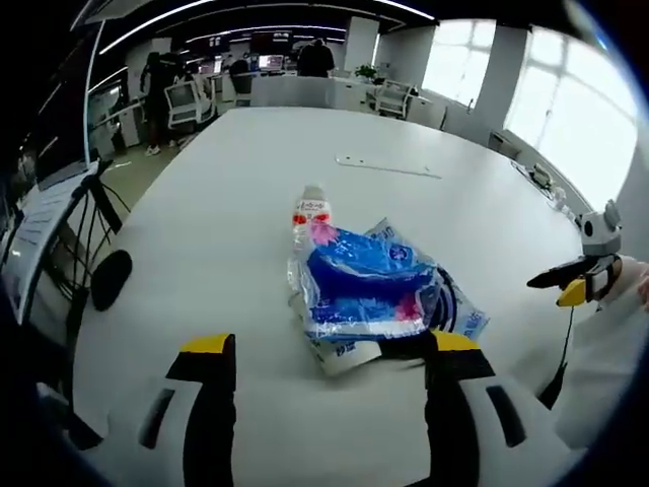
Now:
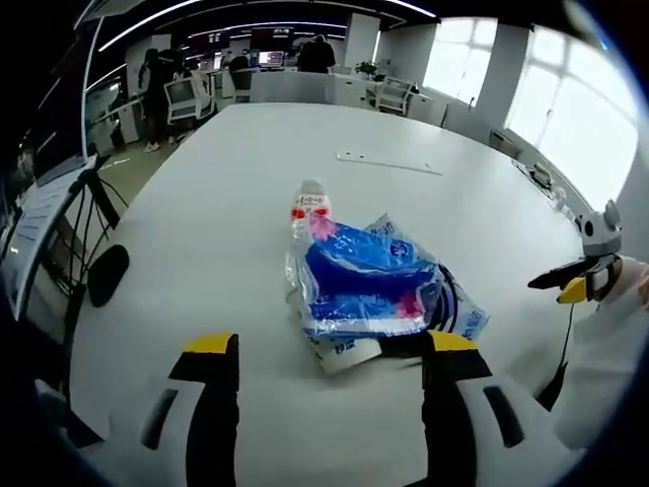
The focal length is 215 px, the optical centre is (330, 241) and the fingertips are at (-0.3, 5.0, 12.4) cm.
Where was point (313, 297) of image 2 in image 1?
[314, 301]
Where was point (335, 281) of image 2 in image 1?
[335, 285]
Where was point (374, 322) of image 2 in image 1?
[374, 324]
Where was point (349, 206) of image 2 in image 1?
[349, 209]
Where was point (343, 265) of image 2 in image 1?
[343, 270]
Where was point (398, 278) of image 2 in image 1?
[397, 282]
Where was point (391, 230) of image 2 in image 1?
[391, 235]
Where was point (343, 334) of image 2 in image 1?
[344, 336]
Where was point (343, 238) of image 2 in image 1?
[343, 244]
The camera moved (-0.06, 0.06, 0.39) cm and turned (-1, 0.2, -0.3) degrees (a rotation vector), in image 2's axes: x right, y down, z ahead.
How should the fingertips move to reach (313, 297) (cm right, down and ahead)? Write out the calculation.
In image 1: (314, 301)
Lens distortion: small
Corrected for the turn = (314, 301) rotated by (1, -0.2, 0.3) degrees = (313, 297)
Disparity in x = 313 - 313 = 0 px, too small to triangulate
Estimated depth ≈ 15.8 cm
Right of the camera = (x - centre x) × depth / focal length = (313 - 330) × 15.8 / 215 = -1.2 cm
Down from the camera = (y - centre y) × depth / focal length = (297 - 241) × 15.8 / 215 = 4.1 cm
From the fingertips = (right, down, depth) - fingertips = (-1.2, 4.1, 15.8) - (-0.3, 5.0, 12.4) = (-0.9, -0.9, 3.4) cm
Between the fingers? no
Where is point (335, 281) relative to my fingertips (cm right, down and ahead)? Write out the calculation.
In image 1: (335, 285)
Lens distortion: small
Corrected for the turn = (335, 285) rotated by (1, -0.2, 0.3) degrees = (334, 281)
Disparity in x = 334 - 335 = -1 px, too small to triangulate
Estimated depth ≈ 16.5 cm
Right of the camera = (x - centre x) × depth / focal length = (335 - 330) × 16.5 / 215 = 0.4 cm
Down from the camera = (y - centre y) × depth / focal length = (281 - 241) × 16.5 / 215 = 3.1 cm
From the fingertips = (right, down, depth) - fingertips = (0.4, 3.1, 16.5) - (-0.3, 5.0, 12.4) = (0.7, -1.9, 4.1) cm
Between the fingers? no
